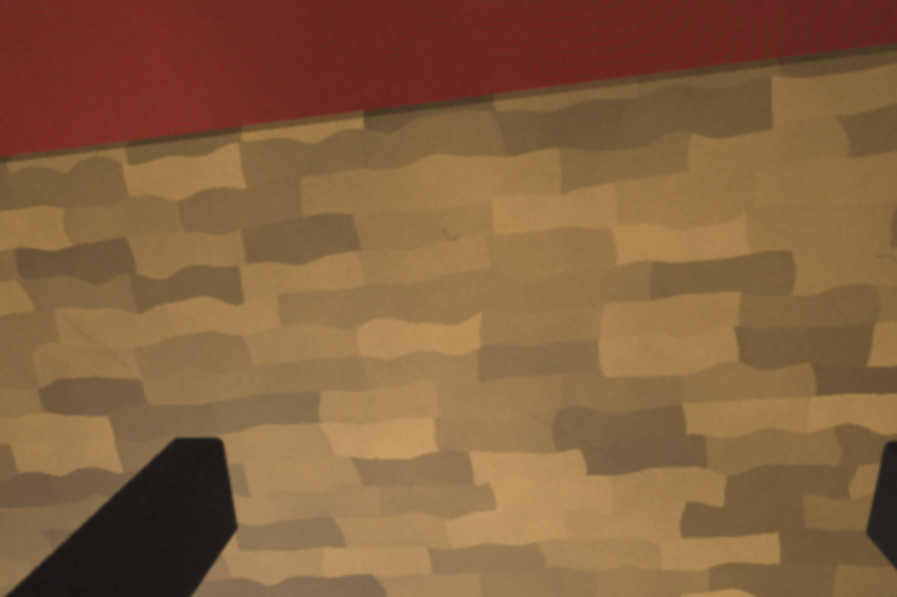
The lateral move that lines the hand up with the surface at (465,204) is 1.9 centimeters to the left.
The gripper's remaining advance to be level with the surface at (574,107) is 6.2 centimeters.
In the tool frame, the up-or-down offset from the tool line to the surface at (465,204) is 3.9 centimeters up.
Along the gripper's own axes, the surface at (832,62) is offset from the fingertips by 6.6 centimeters to the right, 7.2 centimeters up and 5.8 centimeters forward.
The forward offset of the surface at (465,204) from the gripper's fingertips along the gripper's pointing direction is 6.3 centimeters.
